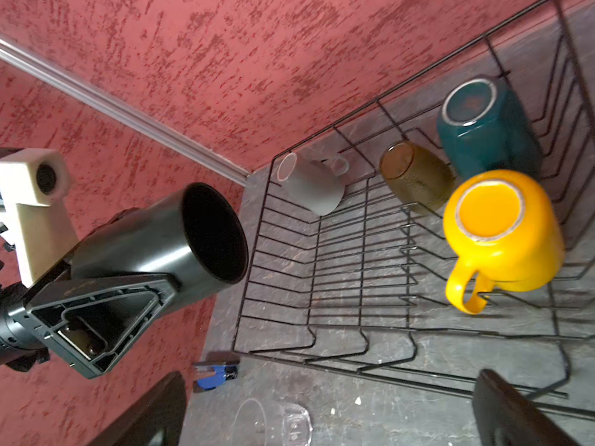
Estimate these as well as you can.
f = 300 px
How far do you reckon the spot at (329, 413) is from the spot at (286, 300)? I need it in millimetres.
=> about 209 millimetres
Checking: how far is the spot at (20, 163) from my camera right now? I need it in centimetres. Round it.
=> about 20 centimetres
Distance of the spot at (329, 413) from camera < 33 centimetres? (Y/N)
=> N
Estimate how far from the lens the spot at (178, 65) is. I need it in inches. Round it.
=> about 24 inches
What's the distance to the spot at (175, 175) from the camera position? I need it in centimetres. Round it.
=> about 87 centimetres
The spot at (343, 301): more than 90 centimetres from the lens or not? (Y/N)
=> N
